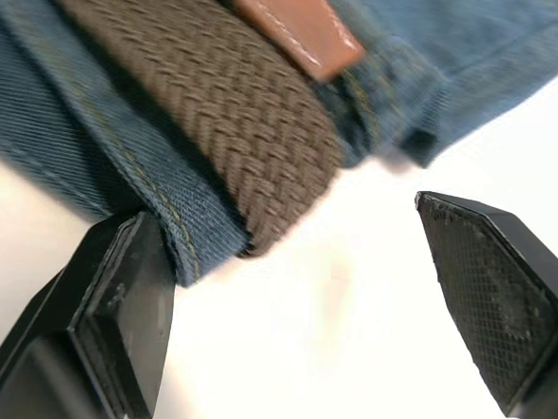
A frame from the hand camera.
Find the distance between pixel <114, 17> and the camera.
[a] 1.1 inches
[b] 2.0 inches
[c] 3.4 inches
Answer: c
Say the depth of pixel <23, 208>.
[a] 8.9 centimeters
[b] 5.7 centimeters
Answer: a
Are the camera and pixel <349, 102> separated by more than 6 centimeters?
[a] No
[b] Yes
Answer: b
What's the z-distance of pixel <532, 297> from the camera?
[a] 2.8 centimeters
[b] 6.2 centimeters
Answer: b
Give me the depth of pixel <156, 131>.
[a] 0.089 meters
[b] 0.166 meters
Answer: a
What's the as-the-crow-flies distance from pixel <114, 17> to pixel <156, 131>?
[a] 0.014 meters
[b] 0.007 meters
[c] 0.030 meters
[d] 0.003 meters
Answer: c
